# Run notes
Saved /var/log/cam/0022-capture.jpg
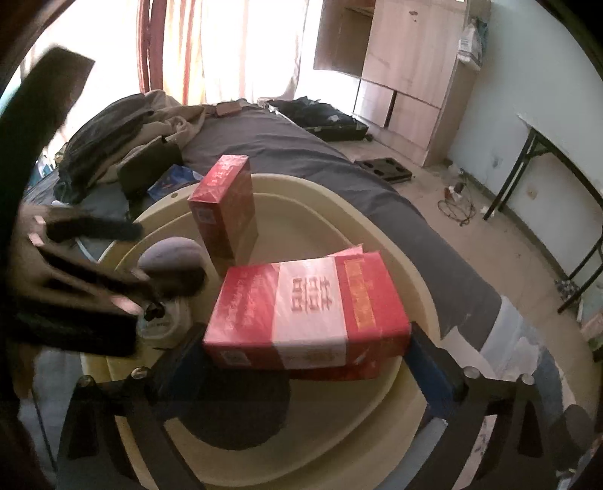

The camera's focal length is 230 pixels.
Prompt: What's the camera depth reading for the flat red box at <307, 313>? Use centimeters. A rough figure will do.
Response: roughly 10 centimeters

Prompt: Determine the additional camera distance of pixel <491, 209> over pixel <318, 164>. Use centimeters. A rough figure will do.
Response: roughly 85 centimeters

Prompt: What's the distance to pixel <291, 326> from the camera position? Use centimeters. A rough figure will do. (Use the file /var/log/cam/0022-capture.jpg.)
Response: roughly 10 centimeters

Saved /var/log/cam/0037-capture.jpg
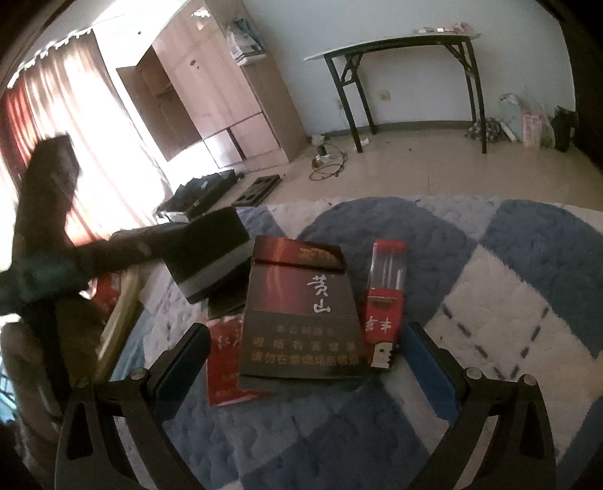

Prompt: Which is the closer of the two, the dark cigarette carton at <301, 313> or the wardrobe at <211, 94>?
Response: the dark cigarette carton

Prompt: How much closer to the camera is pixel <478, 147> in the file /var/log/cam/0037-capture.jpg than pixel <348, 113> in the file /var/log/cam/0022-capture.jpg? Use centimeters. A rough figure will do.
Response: 72 centimeters

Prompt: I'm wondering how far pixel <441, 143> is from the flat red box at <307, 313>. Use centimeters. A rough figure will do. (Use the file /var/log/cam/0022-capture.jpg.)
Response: roughly 200 centimeters

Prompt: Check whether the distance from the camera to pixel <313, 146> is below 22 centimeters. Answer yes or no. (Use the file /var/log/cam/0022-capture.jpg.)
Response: no

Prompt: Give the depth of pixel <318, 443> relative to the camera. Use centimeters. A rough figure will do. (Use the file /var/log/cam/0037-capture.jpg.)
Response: roughly 12 centimeters

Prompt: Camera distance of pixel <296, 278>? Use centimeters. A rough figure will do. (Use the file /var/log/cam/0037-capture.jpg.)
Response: roughly 15 centimeters

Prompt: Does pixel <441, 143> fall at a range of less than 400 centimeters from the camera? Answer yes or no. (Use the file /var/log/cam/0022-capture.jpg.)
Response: yes

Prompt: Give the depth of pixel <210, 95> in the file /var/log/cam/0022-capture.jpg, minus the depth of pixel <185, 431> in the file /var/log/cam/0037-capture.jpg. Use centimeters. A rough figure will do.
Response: 133 centimeters

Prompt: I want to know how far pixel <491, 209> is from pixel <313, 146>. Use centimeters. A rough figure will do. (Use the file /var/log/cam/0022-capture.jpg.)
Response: roughly 149 centimeters

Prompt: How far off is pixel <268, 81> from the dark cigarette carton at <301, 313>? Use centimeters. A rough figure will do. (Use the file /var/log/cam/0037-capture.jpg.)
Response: roughly 209 centimeters

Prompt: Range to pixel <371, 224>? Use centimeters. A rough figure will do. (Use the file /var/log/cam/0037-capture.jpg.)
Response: roughly 22 centimeters

